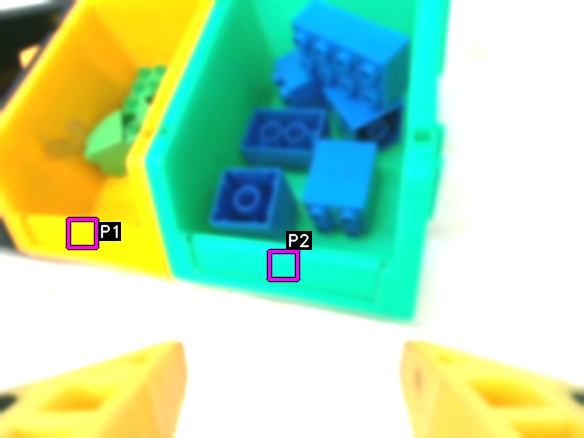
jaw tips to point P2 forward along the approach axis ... 2.6 inches
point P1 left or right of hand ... left
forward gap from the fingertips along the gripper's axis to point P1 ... 4.3 inches
